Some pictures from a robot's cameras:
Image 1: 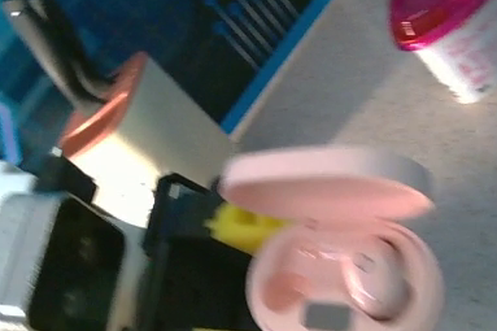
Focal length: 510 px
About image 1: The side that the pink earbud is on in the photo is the right.
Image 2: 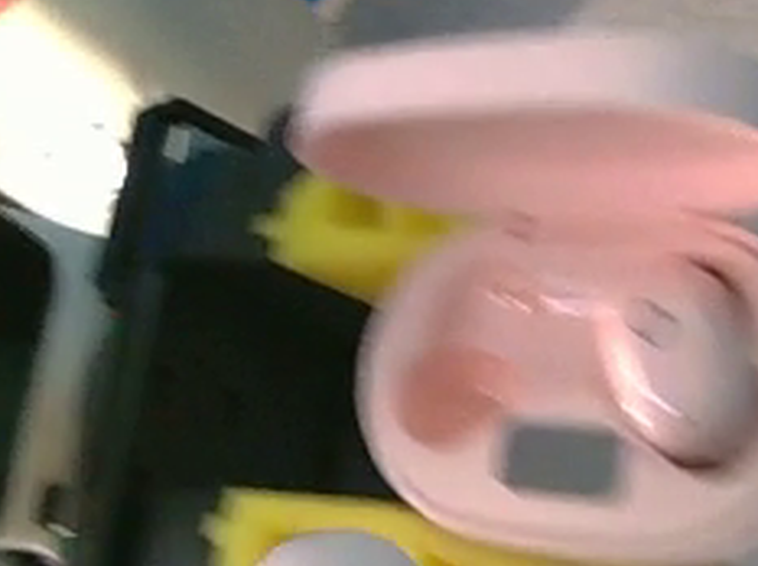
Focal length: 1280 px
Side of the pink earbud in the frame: right.
